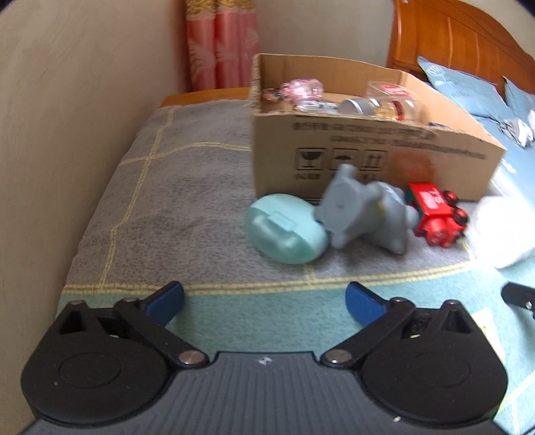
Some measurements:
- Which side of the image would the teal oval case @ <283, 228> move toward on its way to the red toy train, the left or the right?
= right
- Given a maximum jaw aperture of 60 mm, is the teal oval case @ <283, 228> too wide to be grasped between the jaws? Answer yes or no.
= No
